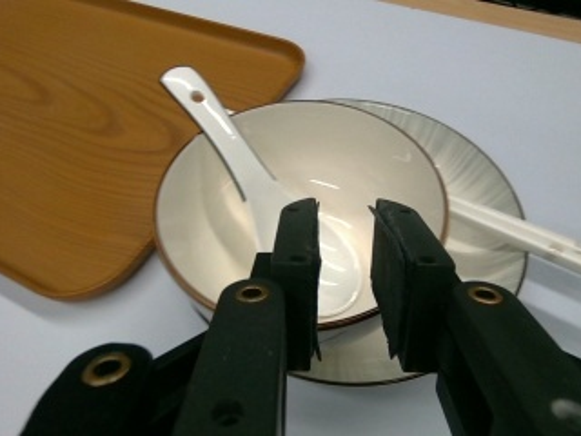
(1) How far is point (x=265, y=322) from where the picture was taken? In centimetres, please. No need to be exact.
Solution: 6 centimetres
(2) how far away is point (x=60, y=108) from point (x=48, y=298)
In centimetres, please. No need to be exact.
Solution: 17 centimetres
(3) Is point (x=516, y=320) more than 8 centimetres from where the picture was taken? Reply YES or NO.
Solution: NO
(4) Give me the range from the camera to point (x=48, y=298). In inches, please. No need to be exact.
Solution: 8 inches
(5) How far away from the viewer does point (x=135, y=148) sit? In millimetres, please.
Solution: 280 millimetres
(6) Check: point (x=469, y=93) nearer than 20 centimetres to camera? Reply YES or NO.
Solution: NO
